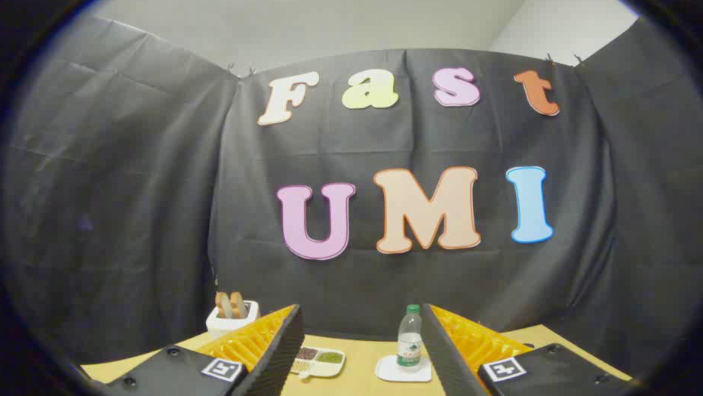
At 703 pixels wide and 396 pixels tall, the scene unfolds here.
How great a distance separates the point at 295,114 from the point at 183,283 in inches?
38.32

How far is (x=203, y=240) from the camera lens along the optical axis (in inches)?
37.73

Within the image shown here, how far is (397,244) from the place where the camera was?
0.79 meters

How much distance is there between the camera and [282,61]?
1366mm

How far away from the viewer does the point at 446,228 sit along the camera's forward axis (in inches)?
30.02

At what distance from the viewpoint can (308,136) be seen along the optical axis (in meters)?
0.97

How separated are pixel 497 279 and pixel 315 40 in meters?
1.85

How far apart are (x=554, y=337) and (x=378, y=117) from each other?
1.11 meters

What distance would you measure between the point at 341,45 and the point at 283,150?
0.96 metres

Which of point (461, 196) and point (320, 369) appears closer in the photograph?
point (320, 369)

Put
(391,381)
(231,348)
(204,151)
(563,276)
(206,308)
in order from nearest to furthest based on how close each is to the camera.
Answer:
1. (231,348)
2. (391,381)
3. (563,276)
4. (206,308)
5. (204,151)

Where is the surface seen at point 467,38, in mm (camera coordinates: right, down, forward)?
(784, -1335, 1256)

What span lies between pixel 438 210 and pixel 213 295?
1.05 meters

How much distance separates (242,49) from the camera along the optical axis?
4.493 feet

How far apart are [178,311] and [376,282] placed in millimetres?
859

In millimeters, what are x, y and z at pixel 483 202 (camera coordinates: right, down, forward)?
(439, 11, 746)

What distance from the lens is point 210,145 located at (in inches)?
41.94

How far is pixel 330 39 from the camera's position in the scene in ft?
4.36

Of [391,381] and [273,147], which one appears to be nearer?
[391,381]

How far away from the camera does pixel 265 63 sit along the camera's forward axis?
1.40 m

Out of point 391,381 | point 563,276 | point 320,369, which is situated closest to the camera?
point 391,381

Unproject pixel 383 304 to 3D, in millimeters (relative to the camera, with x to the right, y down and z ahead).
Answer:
(104, 414, 760)

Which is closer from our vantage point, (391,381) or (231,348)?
(231,348)
